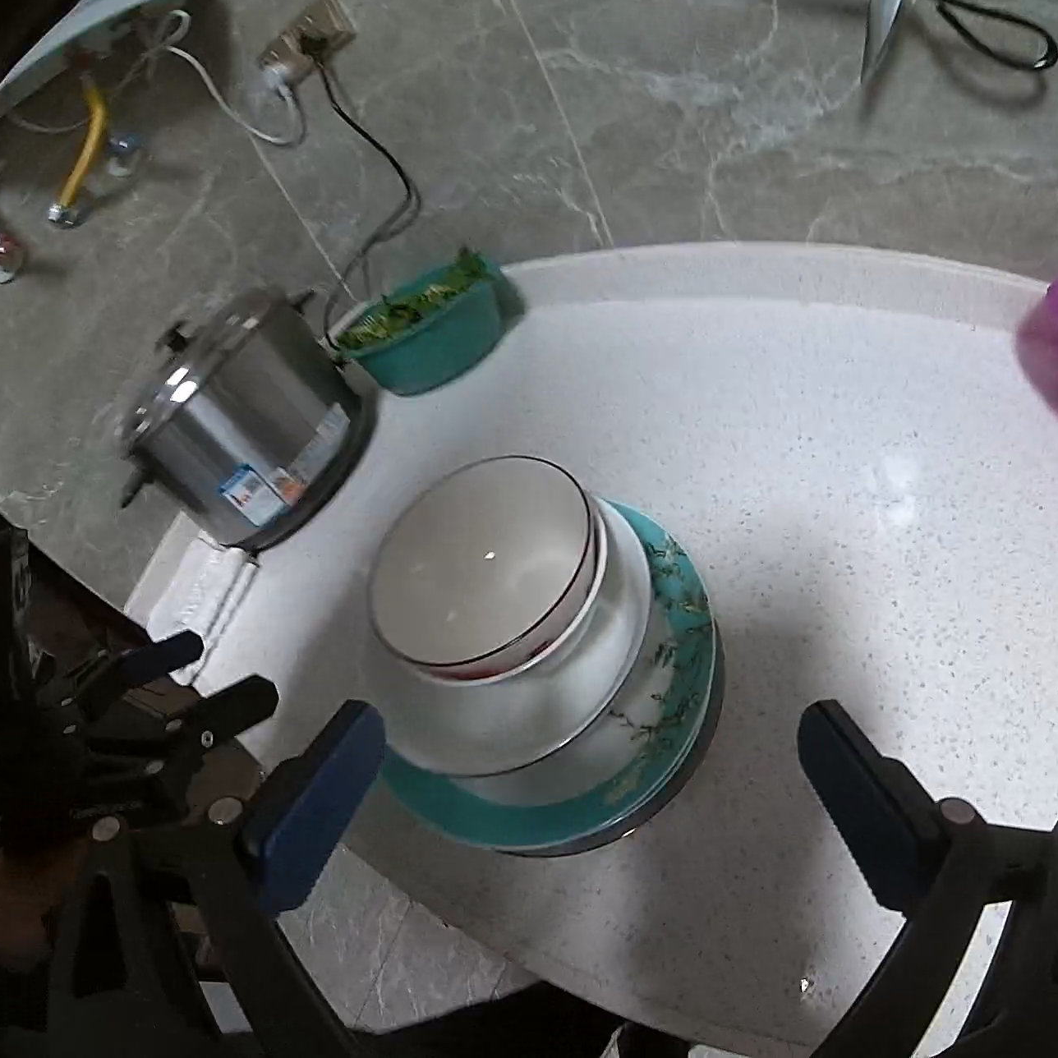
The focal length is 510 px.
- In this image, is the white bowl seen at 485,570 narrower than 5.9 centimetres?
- No.
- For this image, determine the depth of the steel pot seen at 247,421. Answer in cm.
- About 36.4 centimetres.
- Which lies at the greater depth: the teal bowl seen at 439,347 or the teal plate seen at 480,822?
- The teal bowl.
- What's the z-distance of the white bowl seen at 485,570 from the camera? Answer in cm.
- About 21.2 centimetres.
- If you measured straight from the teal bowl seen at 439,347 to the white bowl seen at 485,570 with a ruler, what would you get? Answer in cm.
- About 36.5 centimetres.
